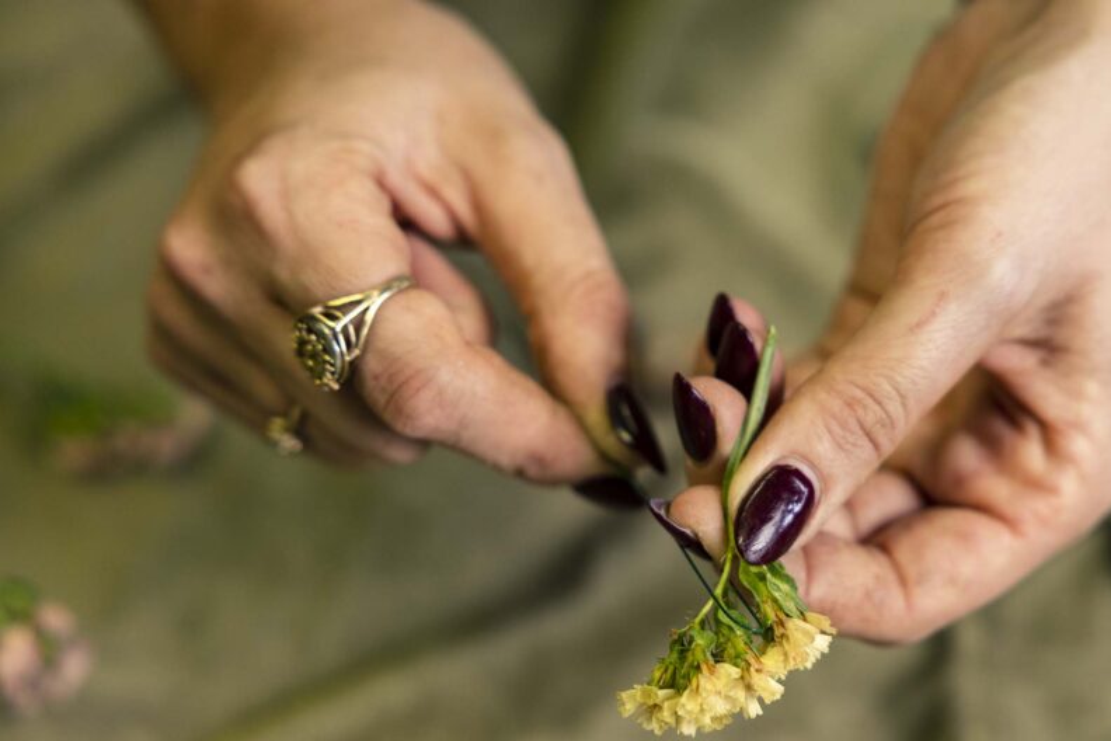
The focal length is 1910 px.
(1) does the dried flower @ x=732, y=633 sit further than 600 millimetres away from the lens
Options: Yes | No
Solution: No
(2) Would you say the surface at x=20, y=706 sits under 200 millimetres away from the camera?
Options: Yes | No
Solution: No
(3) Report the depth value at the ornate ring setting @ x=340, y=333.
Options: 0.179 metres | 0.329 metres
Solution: 0.329 metres
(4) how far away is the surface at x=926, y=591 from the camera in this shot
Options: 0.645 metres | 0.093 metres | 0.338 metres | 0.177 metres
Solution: 0.338 metres
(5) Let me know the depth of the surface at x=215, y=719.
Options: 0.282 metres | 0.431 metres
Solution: 0.431 metres
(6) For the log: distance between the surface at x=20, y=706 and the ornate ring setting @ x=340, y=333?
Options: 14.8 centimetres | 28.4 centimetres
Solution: 14.8 centimetres
